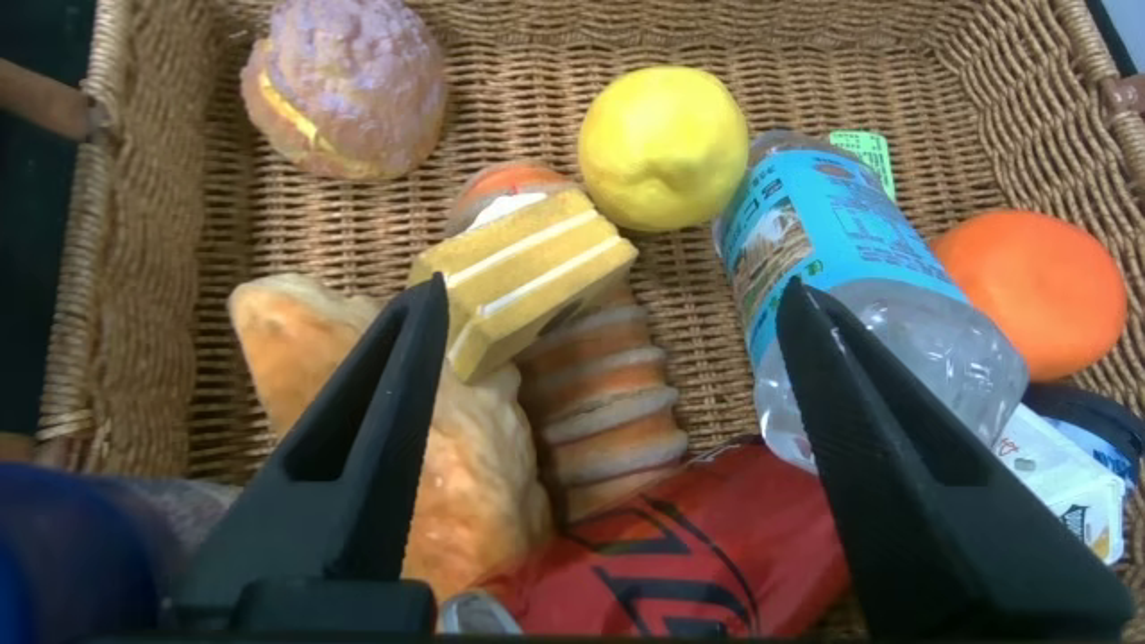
The lemon near (662, 147) — how wide is it in reality (cm)? Tell me briefly.
Width-wise, the lemon near (662, 147) comes in at 6.3 centimetres.

In the actual world, the orange near (1036, 292) is how far from the red can near (696, 564) (cm)? Use a full sentence.
The actual distance between the orange near (1036, 292) and the red can near (696, 564) is close to 18.2 centimetres.

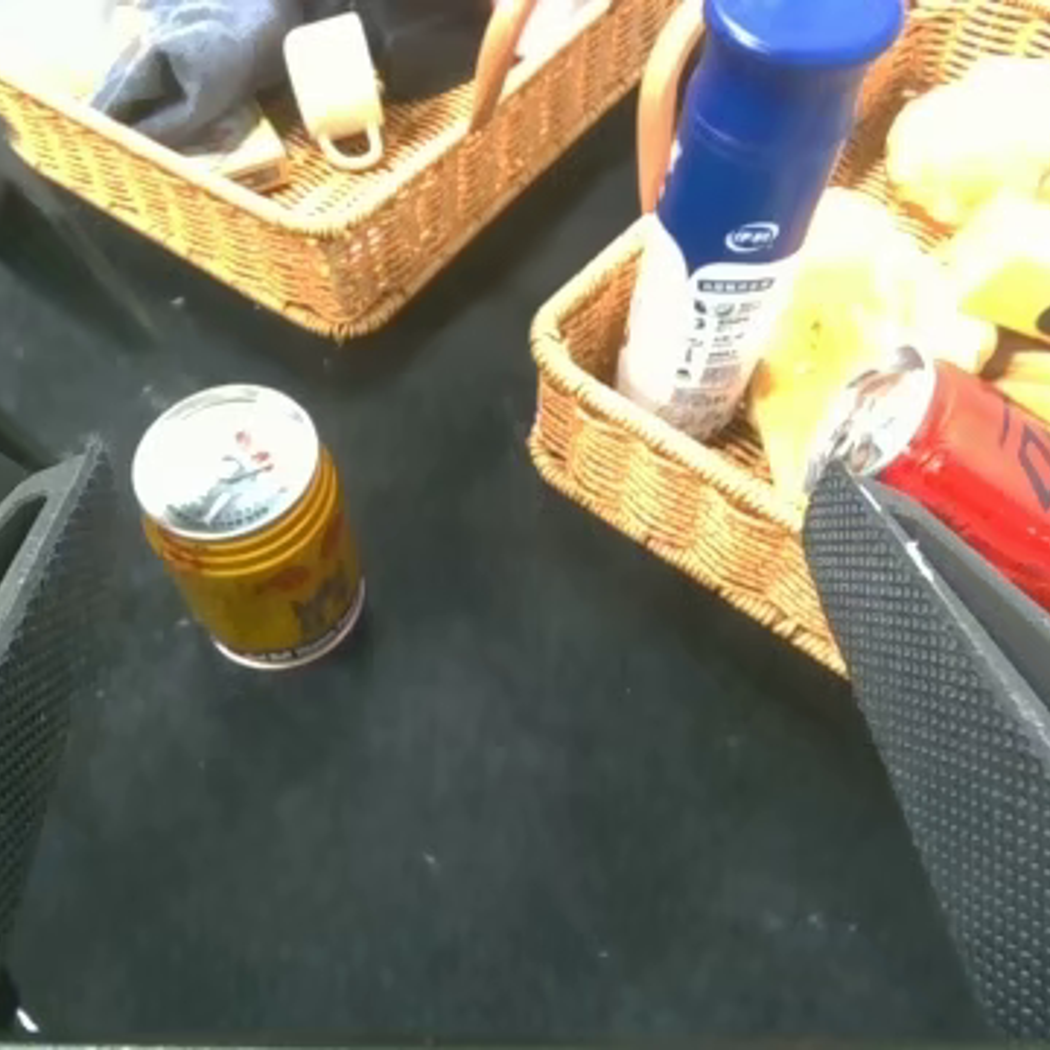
The gold can near (243, 526) — how wide is it in reality (cm)? Tell me briefly.
Width-wise, the gold can near (243, 526) comes in at 6.1 centimetres.

